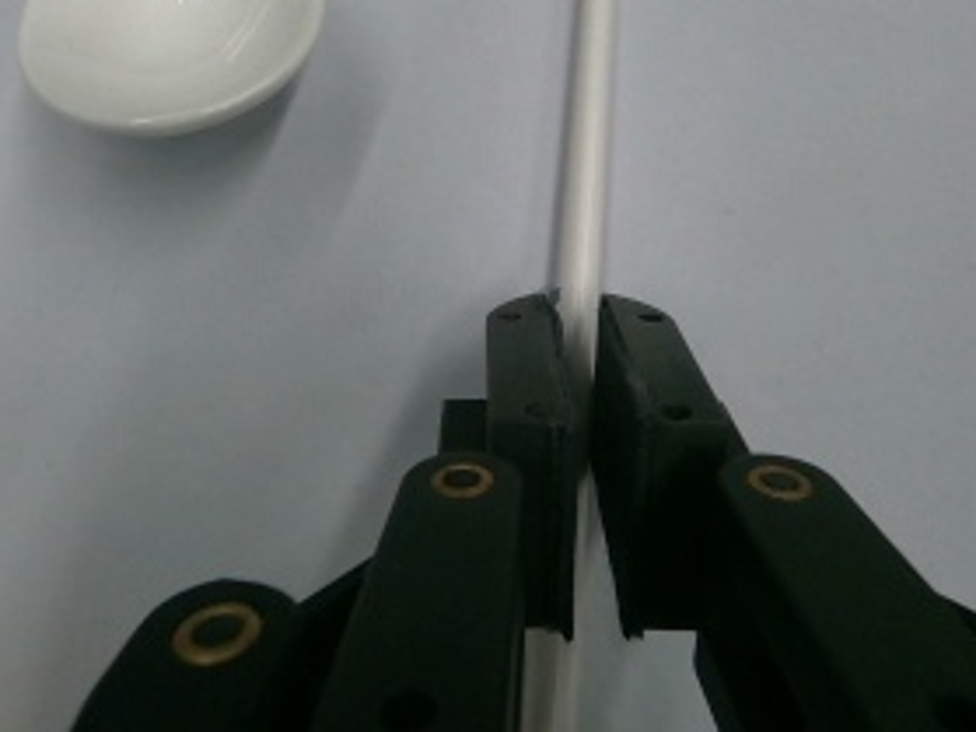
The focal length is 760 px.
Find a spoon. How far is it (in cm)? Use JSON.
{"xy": [169, 29], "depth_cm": 11.8}
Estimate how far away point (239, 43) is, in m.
0.119
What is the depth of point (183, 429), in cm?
11.1
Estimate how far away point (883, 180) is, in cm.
12.5
